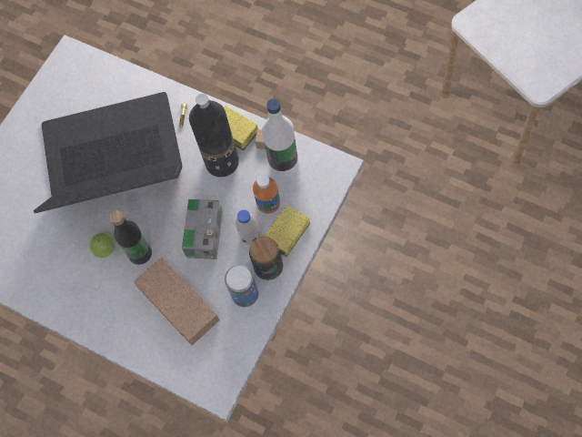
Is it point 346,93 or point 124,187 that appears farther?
point 346,93

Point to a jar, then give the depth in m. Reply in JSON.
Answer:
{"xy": [265, 258], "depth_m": 2.006}

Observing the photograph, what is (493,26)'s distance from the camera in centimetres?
286.7

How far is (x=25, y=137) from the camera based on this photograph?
2.320 meters

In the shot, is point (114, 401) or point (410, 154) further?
point (410, 154)

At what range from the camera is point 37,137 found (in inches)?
91.25

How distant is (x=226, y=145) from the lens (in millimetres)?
2105

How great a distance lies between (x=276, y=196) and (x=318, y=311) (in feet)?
3.165

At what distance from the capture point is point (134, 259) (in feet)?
6.941

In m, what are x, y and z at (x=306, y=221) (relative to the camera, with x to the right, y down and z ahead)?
(0.039, 0.008, 2.131)

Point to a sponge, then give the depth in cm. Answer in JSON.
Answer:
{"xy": [287, 228], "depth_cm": 212.6}

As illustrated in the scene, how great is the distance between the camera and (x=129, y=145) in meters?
2.273

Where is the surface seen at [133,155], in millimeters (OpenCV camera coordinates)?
(-410, -164, 2261)

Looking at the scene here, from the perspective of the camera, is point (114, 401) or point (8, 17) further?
point (8, 17)

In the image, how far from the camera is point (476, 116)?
3.260 metres

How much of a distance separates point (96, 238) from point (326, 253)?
113.5 cm

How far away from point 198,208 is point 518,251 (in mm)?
1375

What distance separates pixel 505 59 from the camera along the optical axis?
2.814 meters

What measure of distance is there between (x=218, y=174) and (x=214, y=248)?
21.9 centimetres
